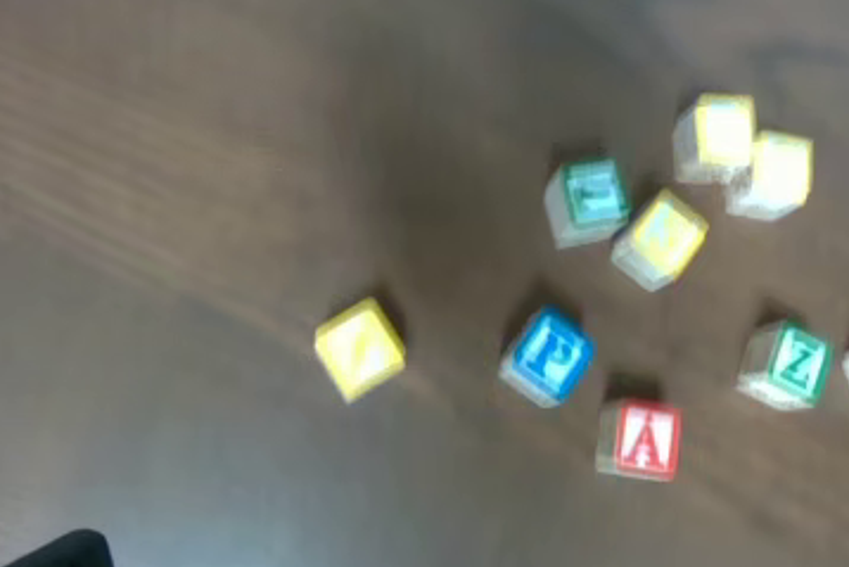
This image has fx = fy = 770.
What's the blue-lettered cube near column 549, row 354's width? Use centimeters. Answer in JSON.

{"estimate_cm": 3}

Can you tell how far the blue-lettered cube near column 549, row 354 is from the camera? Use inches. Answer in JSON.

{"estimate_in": 14}

